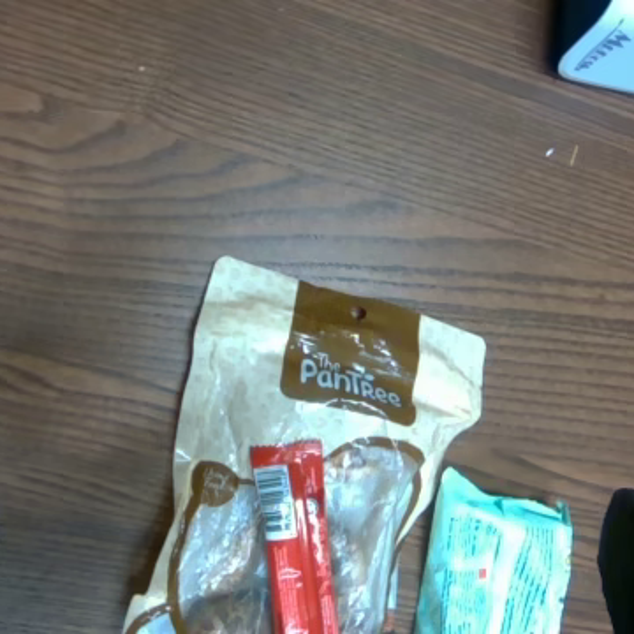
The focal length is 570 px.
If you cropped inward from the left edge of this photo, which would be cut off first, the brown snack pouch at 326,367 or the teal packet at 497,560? The brown snack pouch.
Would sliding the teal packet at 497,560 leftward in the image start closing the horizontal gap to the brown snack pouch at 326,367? Yes.
